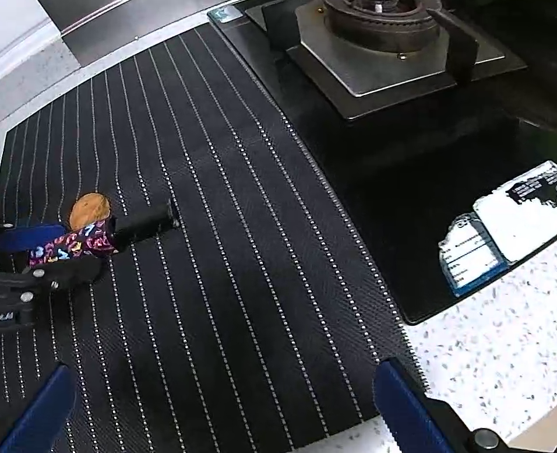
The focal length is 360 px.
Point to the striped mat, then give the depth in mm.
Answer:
[198,248], 233 mm

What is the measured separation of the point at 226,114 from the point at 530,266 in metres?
0.258

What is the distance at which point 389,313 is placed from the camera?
7.69 inches

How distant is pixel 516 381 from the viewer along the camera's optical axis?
0.163m

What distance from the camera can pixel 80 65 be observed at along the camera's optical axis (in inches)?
15.51

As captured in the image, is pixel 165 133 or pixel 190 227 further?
pixel 165 133

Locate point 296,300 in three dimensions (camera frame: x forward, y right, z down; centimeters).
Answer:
(20.7, 1.1, 4.3)

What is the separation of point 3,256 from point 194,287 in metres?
0.197

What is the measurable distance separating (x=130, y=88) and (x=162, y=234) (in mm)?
198

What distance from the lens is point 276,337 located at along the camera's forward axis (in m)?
0.198

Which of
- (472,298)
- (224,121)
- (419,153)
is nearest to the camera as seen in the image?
(472,298)

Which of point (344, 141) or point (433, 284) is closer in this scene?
point (433, 284)

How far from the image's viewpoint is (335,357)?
0.618 ft

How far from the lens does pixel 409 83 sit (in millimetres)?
267

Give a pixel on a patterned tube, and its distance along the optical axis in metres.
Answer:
(74, 246), 0.225 metres

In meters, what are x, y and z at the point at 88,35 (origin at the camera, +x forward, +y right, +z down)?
(0.368, -0.229, -0.254)

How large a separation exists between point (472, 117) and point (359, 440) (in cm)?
24.3

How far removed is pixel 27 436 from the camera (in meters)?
0.061

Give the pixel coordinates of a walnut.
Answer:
(89,208)

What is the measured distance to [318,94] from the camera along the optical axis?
0.281 m
